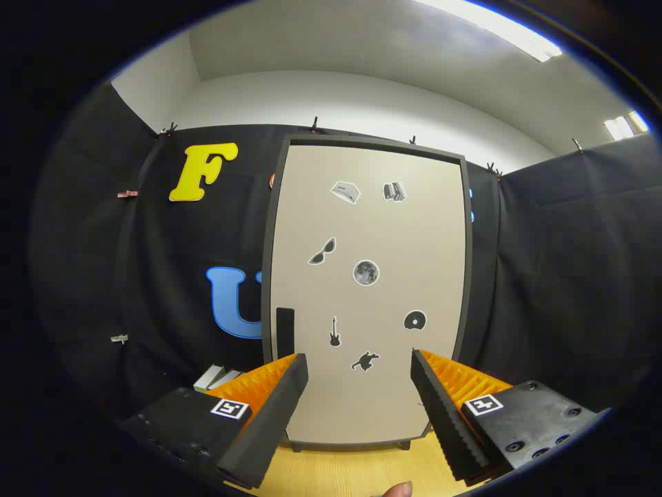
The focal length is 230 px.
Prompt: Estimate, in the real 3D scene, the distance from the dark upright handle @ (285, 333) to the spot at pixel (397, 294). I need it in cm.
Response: 19.9

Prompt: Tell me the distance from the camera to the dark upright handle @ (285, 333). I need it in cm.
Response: 34.2

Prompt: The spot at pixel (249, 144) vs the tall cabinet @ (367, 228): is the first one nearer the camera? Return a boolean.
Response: false

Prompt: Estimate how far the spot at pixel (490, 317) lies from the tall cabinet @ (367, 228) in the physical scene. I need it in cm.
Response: 102.4

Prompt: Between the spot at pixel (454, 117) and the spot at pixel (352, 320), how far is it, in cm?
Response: 170.8

